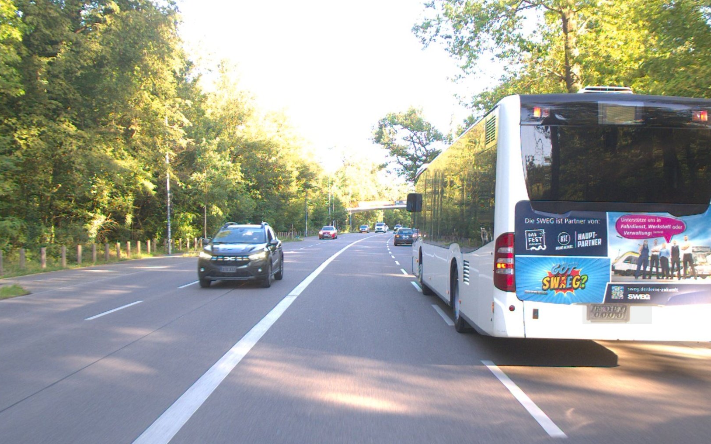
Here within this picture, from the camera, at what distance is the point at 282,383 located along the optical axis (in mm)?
7153

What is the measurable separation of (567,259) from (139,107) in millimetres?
30720

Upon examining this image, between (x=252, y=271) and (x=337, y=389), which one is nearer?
(x=337, y=389)

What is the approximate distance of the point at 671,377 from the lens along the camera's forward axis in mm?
7560

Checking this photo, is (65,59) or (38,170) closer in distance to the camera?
(65,59)

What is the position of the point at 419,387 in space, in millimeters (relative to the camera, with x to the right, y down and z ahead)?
(633, 1567, 7001)

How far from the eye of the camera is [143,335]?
1032 cm

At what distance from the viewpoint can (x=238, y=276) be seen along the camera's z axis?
17.9 m

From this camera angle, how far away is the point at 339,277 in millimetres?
22642

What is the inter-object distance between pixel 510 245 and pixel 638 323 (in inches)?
54.9

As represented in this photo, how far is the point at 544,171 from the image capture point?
6.58m

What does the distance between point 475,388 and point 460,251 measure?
3497mm

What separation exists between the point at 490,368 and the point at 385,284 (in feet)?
39.2

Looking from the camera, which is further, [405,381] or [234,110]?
[234,110]

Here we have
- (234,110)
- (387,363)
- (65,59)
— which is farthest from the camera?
(234,110)

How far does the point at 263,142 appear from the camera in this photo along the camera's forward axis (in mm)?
69138

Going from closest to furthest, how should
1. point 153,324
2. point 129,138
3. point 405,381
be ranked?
point 405,381 → point 153,324 → point 129,138

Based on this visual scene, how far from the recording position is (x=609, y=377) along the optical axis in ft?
24.8

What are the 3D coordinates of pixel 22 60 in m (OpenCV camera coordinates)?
(-14.38, -6.67, 30.58)

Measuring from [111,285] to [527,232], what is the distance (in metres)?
16.1

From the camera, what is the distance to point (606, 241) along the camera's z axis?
657cm

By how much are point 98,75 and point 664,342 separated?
113 ft

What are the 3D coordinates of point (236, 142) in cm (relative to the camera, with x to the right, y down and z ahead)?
(-1099, -705, 6525)
